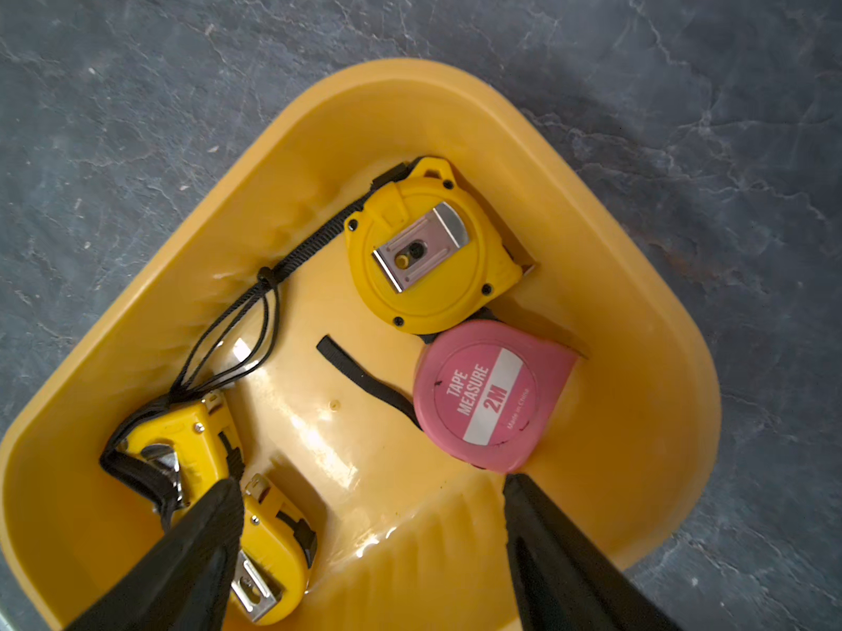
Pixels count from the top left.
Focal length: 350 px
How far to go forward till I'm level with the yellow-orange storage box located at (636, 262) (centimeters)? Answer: Approximately 3 cm
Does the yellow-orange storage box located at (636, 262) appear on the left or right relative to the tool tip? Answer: Right
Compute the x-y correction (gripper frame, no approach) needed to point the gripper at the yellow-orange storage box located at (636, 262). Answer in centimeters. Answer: 7 cm to the right, 5 cm up
